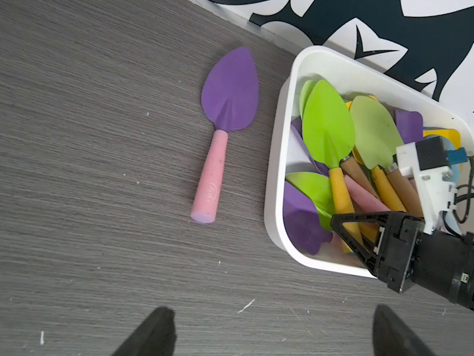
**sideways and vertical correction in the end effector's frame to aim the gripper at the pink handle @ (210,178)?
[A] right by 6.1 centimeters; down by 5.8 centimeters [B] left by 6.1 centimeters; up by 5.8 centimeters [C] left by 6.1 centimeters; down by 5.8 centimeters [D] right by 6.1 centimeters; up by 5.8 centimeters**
C

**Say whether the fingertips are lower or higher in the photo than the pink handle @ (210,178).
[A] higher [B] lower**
B

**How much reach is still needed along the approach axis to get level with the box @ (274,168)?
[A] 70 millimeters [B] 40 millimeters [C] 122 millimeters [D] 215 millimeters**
D

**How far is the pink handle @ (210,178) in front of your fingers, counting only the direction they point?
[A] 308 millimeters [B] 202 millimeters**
B

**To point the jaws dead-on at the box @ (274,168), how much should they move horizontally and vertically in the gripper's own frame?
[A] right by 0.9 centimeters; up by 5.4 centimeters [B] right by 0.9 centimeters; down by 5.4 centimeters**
B

